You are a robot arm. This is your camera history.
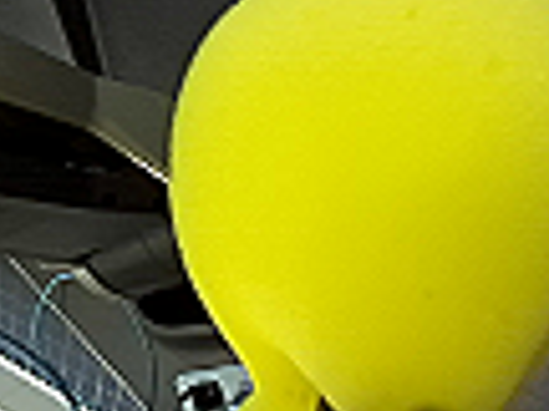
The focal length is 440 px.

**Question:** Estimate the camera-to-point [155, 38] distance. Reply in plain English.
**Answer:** It's 0.428 m away.

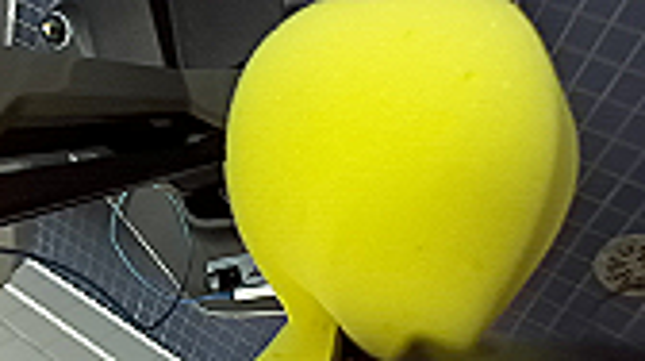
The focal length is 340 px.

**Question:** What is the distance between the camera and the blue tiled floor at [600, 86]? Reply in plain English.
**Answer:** It's 0.564 m away.

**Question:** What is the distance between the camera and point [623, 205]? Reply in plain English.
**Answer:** Around 0.591 m.

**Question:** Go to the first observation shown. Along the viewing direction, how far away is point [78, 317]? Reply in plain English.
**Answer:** Roughly 0.489 m.

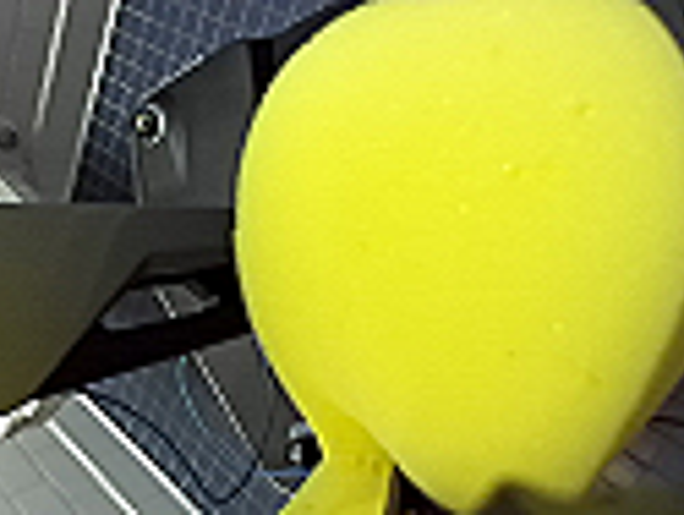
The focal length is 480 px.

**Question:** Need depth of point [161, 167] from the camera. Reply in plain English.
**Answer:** I'd say 0.644 m.

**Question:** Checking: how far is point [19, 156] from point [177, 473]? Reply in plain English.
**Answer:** My estimate is 0.769 m.

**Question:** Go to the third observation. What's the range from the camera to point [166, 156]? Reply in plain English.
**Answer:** Estimated at 0.638 m.

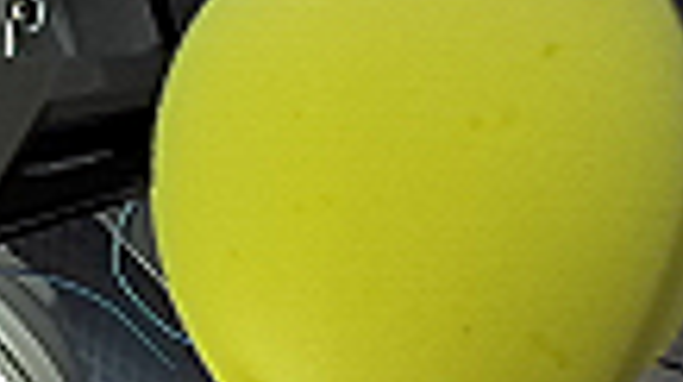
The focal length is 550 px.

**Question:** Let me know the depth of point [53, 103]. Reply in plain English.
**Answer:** Estimated at 0.252 m.

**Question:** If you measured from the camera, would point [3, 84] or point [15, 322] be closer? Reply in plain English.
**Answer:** Looks like point [3, 84].

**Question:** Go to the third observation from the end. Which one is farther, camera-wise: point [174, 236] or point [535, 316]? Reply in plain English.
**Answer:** Point [535, 316] is more distant.

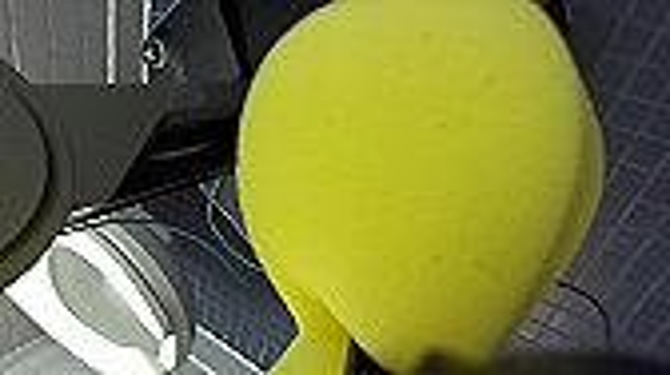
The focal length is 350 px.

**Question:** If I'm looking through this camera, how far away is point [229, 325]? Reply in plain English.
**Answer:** Looks like 1.173 m.

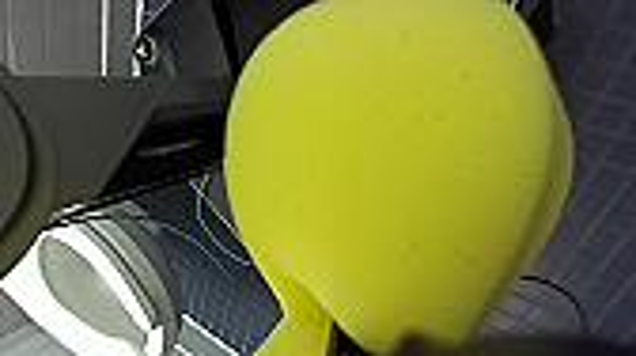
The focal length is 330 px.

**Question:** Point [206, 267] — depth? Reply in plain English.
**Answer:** Depth: 1.091 m.

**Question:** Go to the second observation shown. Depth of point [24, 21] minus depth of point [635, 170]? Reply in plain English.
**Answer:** It's 0.274 m farther away.

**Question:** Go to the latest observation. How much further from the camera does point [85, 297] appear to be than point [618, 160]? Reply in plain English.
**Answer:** Close to 0.257 m.

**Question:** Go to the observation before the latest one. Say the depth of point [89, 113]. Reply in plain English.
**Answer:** Point [89, 113] sits about 0.226 m away.

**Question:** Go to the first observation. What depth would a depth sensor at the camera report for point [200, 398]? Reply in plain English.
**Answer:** 0.438 m or so.

